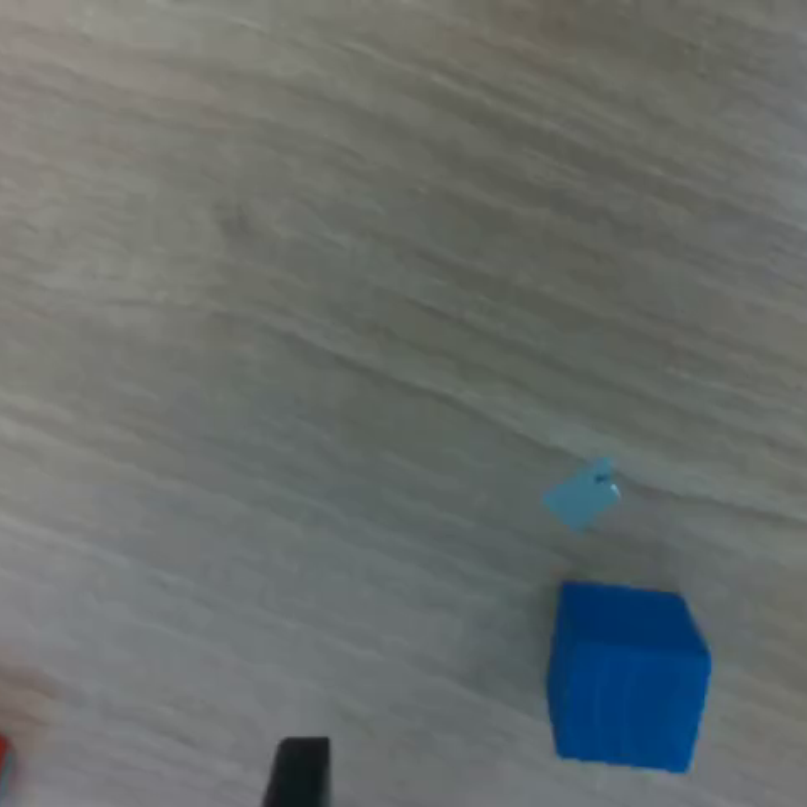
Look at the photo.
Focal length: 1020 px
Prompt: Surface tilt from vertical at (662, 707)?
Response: Approximately 87°

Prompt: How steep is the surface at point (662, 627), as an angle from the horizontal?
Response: Approximately 89°

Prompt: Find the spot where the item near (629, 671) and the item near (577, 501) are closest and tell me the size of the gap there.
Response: Approximately 1.1 cm

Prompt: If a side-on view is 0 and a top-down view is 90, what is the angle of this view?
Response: Approximately 73°

